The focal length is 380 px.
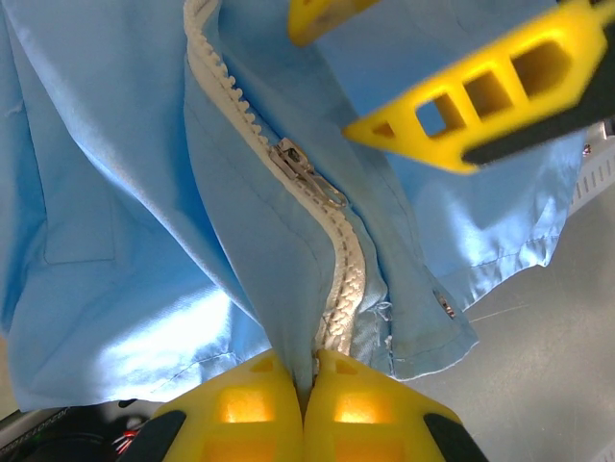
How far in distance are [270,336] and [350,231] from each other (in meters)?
0.032

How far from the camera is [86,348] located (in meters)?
0.170

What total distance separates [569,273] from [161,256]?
0.395m

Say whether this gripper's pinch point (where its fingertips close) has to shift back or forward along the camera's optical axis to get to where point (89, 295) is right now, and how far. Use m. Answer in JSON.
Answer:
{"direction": "forward", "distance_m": 0.081}

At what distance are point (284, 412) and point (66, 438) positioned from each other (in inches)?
8.70

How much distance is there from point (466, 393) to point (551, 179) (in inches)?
8.77

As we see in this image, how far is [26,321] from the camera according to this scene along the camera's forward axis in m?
0.166

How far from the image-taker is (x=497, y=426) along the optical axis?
38.8 centimetres

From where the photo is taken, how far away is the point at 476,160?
0.097 m

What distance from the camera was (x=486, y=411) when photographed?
0.377 meters

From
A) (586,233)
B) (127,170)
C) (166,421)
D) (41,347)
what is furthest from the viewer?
(586,233)

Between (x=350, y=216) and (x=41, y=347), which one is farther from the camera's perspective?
(x=41, y=347)

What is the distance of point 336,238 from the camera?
0.091 m

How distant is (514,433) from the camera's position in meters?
0.401

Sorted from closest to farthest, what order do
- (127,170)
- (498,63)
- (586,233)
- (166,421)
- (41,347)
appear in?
(166,421) < (498,63) < (127,170) < (41,347) < (586,233)

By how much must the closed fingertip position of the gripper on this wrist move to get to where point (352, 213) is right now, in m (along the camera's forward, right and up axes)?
(0.005, 0.013, 0.040)

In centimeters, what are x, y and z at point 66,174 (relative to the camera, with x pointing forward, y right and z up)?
(17.0, -10.6, 2.7)

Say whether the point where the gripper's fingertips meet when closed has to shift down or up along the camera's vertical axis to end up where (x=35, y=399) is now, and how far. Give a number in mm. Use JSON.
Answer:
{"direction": "down", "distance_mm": 40}

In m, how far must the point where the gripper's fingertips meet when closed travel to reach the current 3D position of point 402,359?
0.029

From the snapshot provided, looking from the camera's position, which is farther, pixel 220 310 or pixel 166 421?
pixel 220 310

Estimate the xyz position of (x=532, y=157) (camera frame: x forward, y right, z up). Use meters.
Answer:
(0.232, 0.144, 0.048)

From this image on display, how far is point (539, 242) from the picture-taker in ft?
0.806

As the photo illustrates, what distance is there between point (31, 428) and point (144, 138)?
0.694 ft

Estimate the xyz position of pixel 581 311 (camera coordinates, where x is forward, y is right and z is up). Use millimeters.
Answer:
(401, 301, -83)

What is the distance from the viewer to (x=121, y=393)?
188 mm

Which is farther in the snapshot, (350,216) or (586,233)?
(586,233)

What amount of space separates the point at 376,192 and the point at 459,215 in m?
0.119
